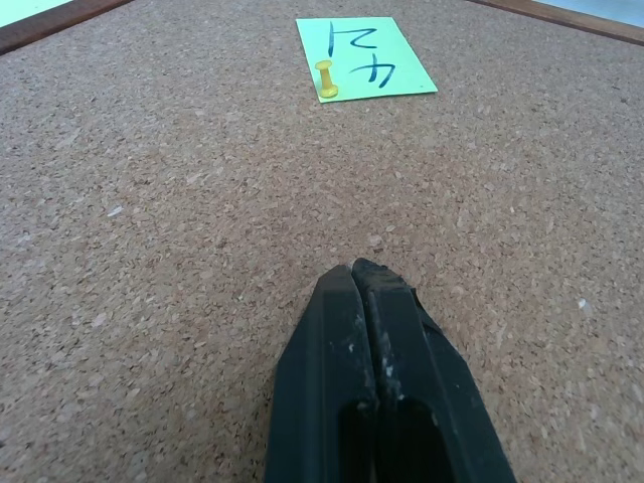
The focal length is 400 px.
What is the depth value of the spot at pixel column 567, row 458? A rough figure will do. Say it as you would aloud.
Eight centimetres
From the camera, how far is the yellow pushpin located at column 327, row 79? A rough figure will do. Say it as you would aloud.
Fifteen centimetres
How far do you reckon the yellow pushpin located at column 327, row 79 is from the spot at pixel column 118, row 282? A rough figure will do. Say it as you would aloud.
Eleven centimetres
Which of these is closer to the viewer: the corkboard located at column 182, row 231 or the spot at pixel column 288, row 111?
The corkboard located at column 182, row 231
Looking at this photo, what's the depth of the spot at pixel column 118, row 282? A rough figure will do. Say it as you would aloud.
Ten centimetres
